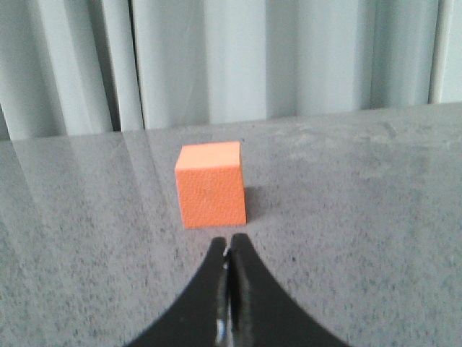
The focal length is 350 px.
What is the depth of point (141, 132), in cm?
65.4
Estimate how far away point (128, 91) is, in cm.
64.5
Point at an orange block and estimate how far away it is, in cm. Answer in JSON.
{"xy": [209, 168], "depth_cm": 31.0}
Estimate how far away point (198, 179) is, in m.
0.314
